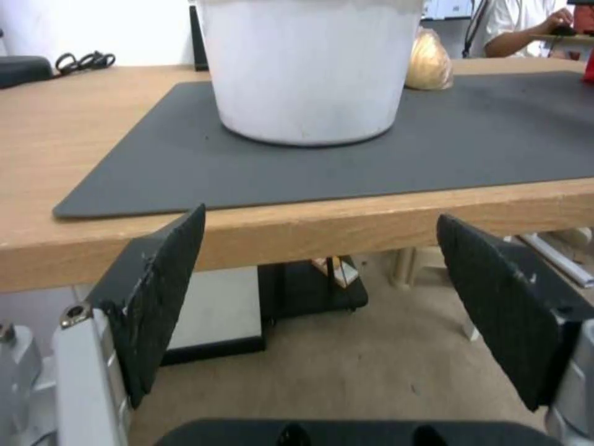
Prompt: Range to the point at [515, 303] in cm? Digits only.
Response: 8.5

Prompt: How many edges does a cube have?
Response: A cube has twelve edges.

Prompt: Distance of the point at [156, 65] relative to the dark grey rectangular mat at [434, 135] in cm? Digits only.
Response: 69.0

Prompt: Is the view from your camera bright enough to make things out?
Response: Yes, the scene is well lit and the main objects are easy to make out.

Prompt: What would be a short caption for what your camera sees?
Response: White container on a tabletop mat

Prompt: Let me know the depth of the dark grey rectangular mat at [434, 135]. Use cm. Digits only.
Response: 31.8

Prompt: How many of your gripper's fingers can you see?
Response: Two

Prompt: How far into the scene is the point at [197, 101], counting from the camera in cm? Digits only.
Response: 41.9

